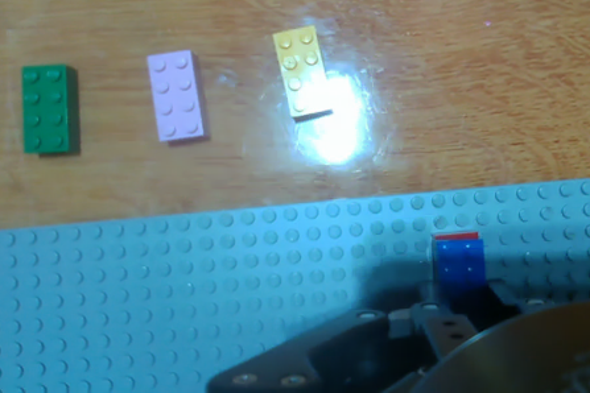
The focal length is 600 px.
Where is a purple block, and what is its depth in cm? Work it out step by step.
Location: (176, 89)
Edge pixels: (171, 53), (184, 138)
Apparent size = √((184 - 171)² + (138 - 53)²) = 86 px
Real size ≈ 3.2 cm
Depth = focal length · real size / apparent size = 600 · 3.2 / 86 = 22.3 cm
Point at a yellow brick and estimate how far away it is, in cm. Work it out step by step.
Location: (296, 42)
Edge pixels: (293, 29), (313, 115)
Apparent size = √((313 - 293)² + (115 - 29)²) = 88 px
Real size ≈ 3.3 cm
Depth = focal length · real size / apparent size = 600 · 3.3 / 88 = 22.5 cm
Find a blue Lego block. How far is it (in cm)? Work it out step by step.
Location: (461, 260)
Edge pixels: (437, 269), (483, 265)
Apparent size = √((483 - 437)² + (269 - 265)²) = 46 px
Real size ≈ 1.4 cm
Depth = focal length · real size / apparent size = 600 · 1.4 / 46 = 18.3 cm
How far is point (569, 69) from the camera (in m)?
0.23
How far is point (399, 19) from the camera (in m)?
0.23
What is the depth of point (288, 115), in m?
0.23
